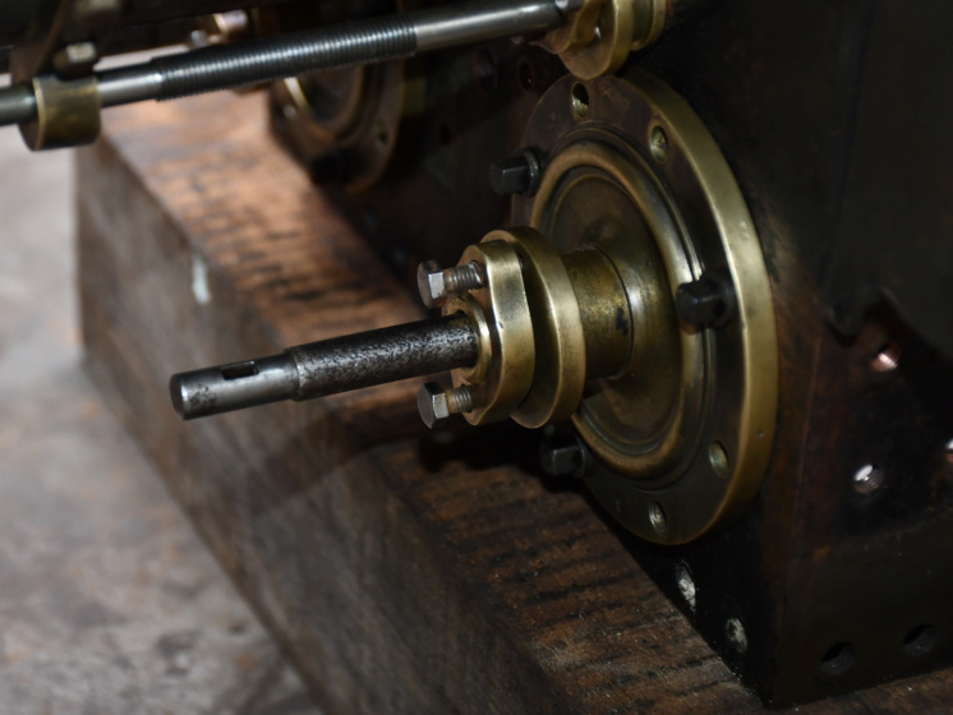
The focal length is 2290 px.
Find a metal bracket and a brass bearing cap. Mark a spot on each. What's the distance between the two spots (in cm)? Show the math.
Metal bracket: at (74, 38), depth: about 31.7 cm
Brass bearing cap: at (625, 310), depth: about 34.6 cm
Offset in the image plane: about 8.9 cm
Depth offset = 34.6 - 31.7 = 2.9 cm
Distance = sqrt(offset in the image plane^2 + depth offset^2) = sqrt(8.9^2 + 2.9^2) = 9.4 cm
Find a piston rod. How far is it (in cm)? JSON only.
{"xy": [166, 77], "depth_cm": 32.5}
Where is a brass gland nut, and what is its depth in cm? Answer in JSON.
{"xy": [606, 5], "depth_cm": 33.8}
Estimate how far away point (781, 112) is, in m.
0.317
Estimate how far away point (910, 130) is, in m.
0.303
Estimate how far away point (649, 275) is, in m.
0.345
